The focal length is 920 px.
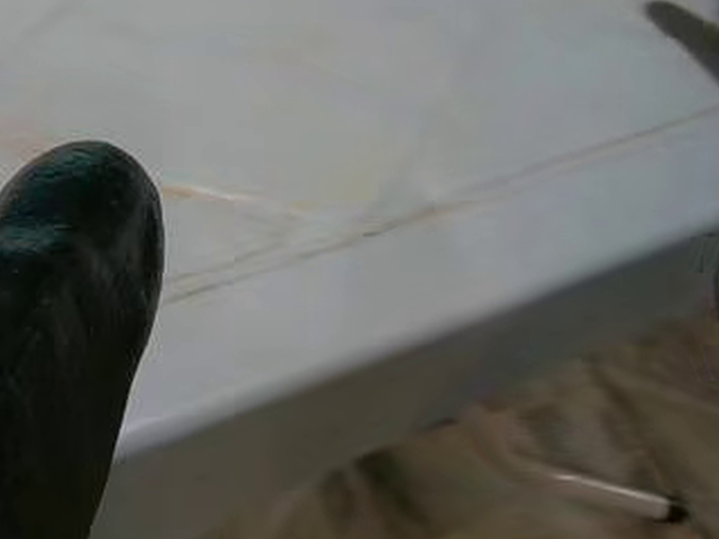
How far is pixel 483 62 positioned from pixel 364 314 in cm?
9.7

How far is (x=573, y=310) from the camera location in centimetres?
21.5

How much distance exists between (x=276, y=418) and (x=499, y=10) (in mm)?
151

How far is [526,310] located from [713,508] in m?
0.852

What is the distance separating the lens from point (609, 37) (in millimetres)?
270

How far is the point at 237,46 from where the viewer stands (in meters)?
0.250

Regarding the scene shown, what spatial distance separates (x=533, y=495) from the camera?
94.8 cm

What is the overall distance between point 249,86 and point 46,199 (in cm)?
15.9

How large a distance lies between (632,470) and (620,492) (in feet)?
0.118

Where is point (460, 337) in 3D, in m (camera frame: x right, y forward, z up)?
(0.022, 0.200, -0.014)

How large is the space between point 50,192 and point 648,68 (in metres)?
0.216

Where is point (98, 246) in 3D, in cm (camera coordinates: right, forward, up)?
(-2.3, 8.3, 0.2)

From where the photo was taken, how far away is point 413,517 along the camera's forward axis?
92.6cm

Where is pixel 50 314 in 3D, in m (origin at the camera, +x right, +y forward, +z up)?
(-0.024, 0.072, -0.003)

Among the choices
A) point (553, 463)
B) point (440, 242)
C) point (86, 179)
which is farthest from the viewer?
point (553, 463)

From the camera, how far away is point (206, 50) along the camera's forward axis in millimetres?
247

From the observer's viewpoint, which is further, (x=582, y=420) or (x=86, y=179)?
(x=582, y=420)

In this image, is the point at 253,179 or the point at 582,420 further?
the point at 582,420

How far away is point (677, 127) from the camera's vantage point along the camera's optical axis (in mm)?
247

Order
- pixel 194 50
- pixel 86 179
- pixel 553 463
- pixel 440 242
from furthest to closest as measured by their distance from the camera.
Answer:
pixel 553 463 → pixel 194 50 → pixel 440 242 → pixel 86 179

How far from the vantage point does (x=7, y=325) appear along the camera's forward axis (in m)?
0.068

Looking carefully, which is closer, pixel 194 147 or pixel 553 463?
pixel 194 147

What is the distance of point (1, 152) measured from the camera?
0.215 m
